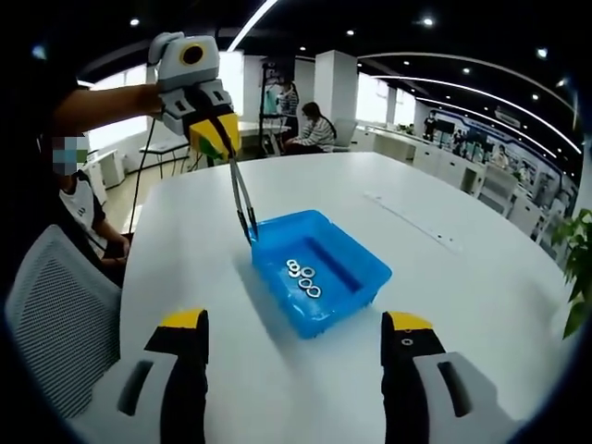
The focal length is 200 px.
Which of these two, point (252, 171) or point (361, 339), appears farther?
point (252, 171)

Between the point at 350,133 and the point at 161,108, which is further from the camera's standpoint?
the point at 350,133

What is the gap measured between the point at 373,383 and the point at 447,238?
369 mm

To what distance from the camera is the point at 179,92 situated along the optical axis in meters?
0.152

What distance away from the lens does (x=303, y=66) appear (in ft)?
11.214

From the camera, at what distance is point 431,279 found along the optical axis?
0.255m

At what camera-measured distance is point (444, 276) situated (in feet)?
0.848

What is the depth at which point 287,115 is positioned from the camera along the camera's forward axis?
1766 mm

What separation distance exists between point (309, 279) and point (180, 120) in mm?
241

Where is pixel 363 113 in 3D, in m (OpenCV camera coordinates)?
(1.739, -2.963, 4.311)

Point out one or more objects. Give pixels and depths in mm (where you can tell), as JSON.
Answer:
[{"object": "washers", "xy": [303, 277], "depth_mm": 258}, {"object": "container", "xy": [361, 268], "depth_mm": 241}, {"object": "tweezers", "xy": [252, 225]}]

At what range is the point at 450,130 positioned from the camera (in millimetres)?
3080

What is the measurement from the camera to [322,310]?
0.216 m

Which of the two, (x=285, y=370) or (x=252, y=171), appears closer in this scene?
(x=285, y=370)

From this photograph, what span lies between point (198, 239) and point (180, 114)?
0.755 feet

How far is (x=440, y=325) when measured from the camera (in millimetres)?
184

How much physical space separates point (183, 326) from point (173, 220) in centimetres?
35.9

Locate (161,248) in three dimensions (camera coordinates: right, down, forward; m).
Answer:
(-0.247, 0.040, 0.290)
